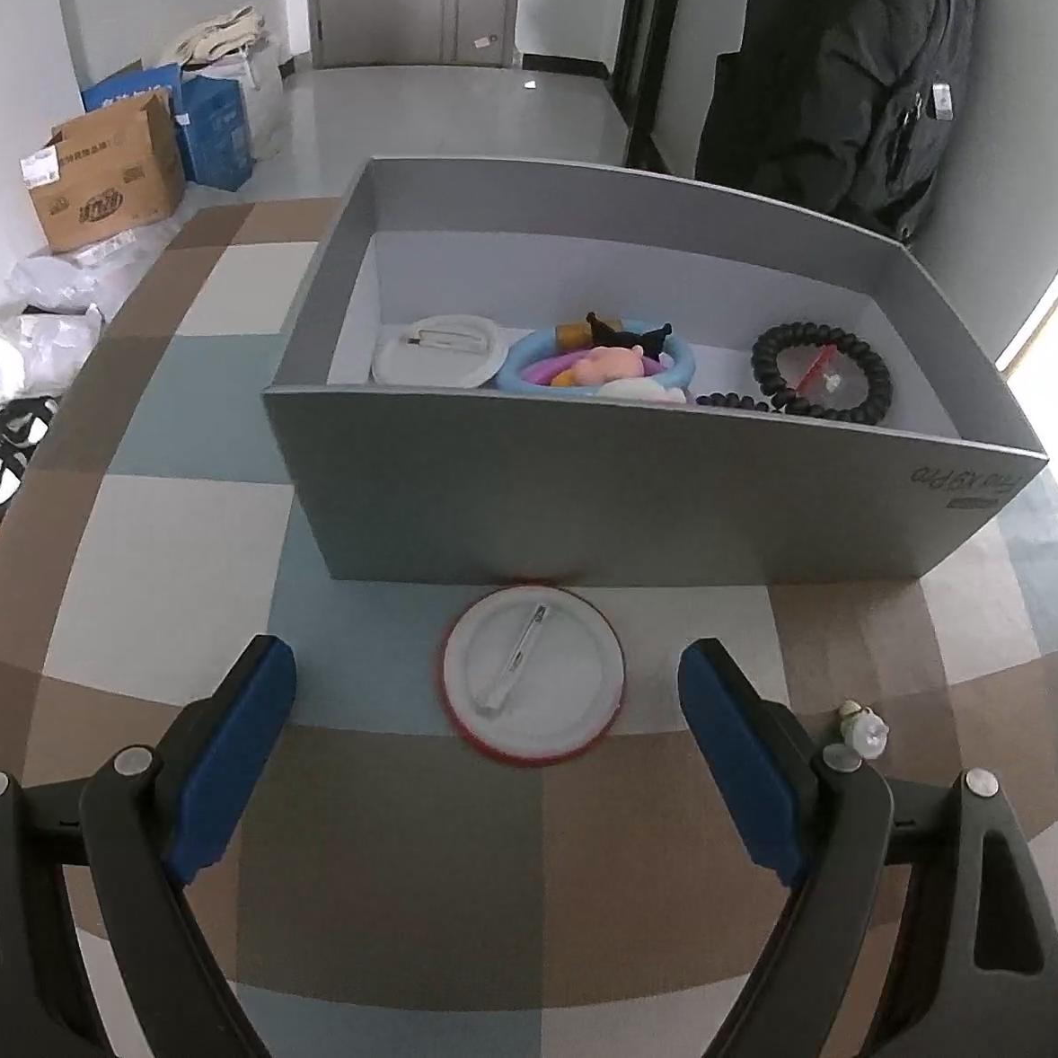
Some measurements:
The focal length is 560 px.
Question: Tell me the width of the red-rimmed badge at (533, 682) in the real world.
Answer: 41 millimetres

